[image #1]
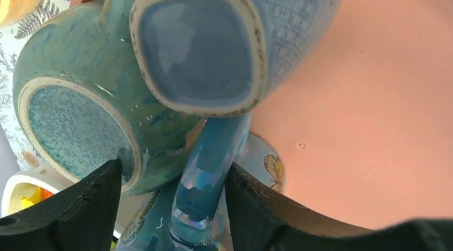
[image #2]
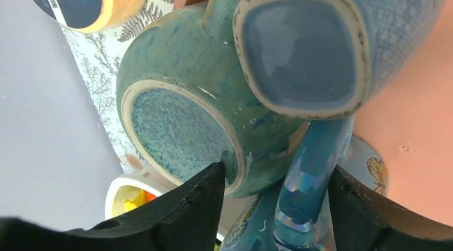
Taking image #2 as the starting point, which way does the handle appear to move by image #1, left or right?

left

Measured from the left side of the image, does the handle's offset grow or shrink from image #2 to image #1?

shrink

